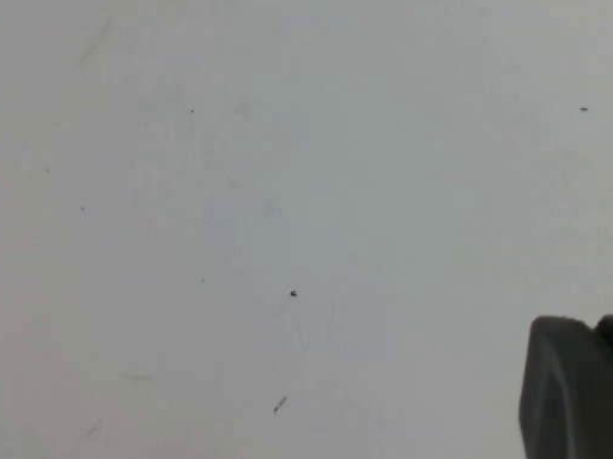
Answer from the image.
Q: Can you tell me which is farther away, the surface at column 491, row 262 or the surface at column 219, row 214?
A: surface at column 219, row 214
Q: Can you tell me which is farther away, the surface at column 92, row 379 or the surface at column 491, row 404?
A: surface at column 92, row 379
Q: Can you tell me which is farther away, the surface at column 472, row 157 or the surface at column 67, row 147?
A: surface at column 67, row 147
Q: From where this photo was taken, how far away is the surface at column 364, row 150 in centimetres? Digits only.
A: 37.1
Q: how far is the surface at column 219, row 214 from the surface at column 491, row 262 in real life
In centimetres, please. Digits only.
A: 13.2
